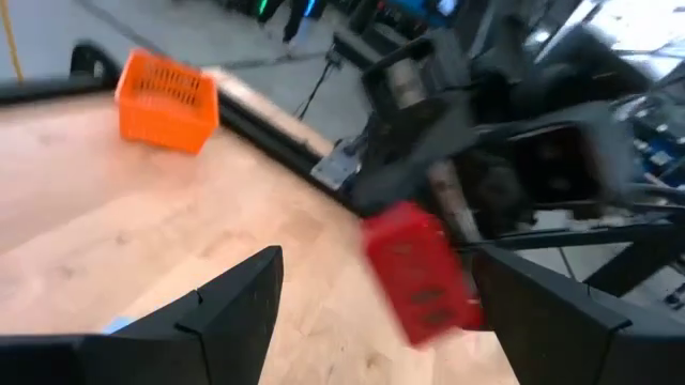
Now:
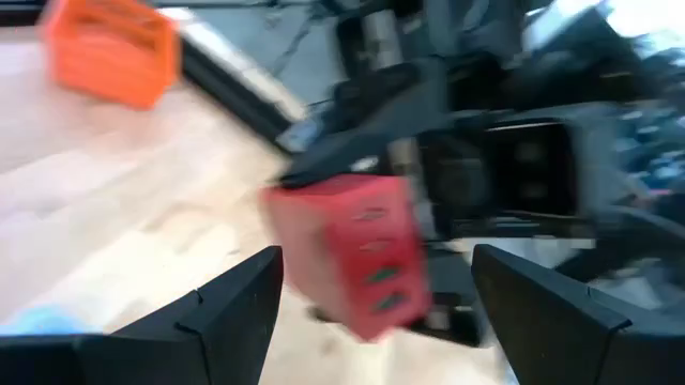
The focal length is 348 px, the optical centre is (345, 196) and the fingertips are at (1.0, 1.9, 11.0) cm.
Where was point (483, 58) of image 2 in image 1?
[489, 77]
